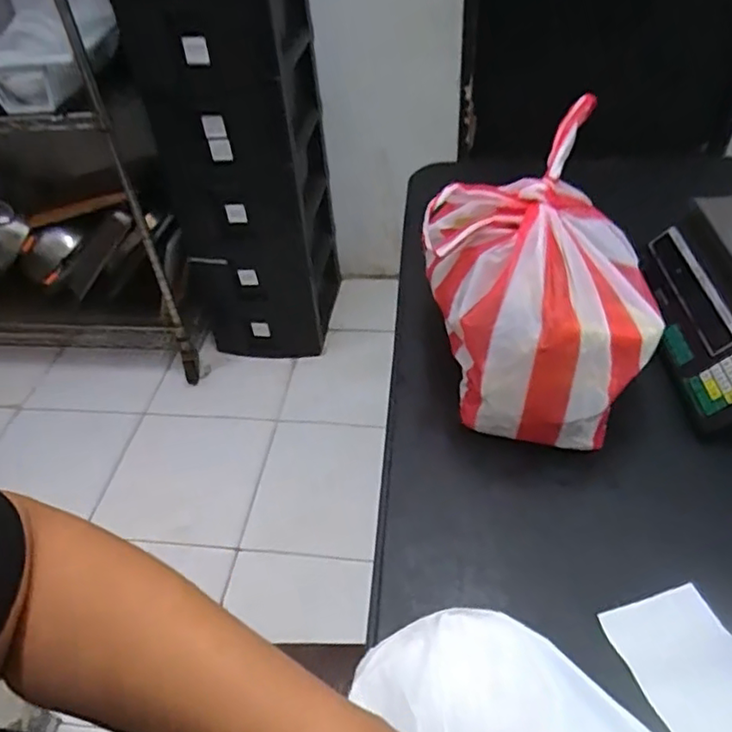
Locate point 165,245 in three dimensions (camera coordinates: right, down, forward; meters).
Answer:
(-0.562, -0.337, 1.737)

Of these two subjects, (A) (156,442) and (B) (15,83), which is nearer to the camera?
(B) (15,83)

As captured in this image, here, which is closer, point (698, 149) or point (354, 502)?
point (354, 502)

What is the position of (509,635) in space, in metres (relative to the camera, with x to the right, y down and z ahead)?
(0.098, 0.183, 0.422)

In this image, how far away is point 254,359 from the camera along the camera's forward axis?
6.364 feet

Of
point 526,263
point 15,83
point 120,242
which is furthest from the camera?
point 120,242

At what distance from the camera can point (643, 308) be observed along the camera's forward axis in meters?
0.651

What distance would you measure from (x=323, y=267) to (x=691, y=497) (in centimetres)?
147.0

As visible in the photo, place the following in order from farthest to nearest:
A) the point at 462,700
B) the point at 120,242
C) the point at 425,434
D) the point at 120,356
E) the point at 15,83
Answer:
the point at 120,356, the point at 120,242, the point at 15,83, the point at 425,434, the point at 462,700

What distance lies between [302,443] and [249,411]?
0.643 feet

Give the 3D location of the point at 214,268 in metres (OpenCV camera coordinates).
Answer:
(-0.422, -0.273, 1.729)

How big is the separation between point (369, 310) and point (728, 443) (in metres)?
1.472

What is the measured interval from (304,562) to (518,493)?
3.011ft

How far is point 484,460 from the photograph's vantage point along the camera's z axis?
0.695m

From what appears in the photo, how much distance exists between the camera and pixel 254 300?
70.96 inches

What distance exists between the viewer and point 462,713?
0.375m

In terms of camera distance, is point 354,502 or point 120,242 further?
point 120,242

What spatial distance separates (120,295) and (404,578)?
144.7 centimetres

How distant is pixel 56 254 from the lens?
72.93 inches

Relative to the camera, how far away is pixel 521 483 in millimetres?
668

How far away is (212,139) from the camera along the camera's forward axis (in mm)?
1505

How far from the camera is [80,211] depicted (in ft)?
5.789

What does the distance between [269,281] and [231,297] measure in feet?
0.426
